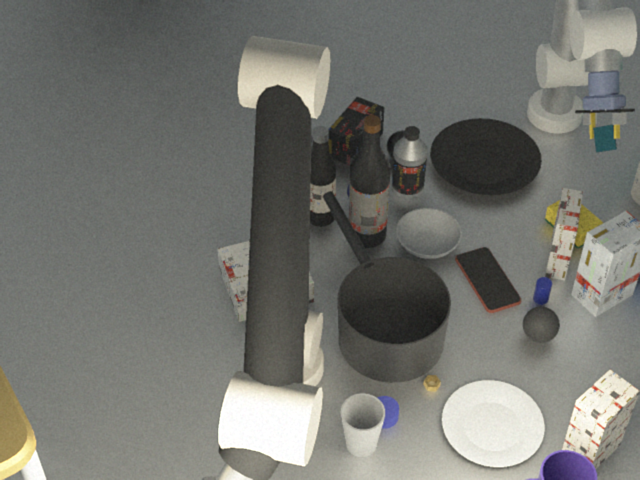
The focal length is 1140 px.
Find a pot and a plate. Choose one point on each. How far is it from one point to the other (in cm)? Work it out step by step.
Pot: at (389, 312), depth ≈ 212.2 cm
Plate: at (493, 423), depth ≈ 195.9 cm
Offset in the image plane ≈ 24.8 cm
Depth offset = 212.2 - 195.9 = 16.3 cm
Distance = √(offset in the image plane² + depth offset²) = √(24.8² + 16.3²) = 29.7 cm
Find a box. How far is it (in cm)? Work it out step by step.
Pixel: (601, 418)
Edge pixels: (586, 456), (615, 374)
Size in pixels = √((615 - 586)² + (456 - 374)²) = 87 px
True size ≈ 14.6 cm
Depth = focal length × true size / size in pixels = 1140 × 14.6 / 87 = 191.3 cm
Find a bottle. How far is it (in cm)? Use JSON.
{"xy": [321, 178], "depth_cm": 217.2}
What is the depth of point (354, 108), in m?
2.40
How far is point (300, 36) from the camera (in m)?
2.68
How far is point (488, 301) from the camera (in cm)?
213.4
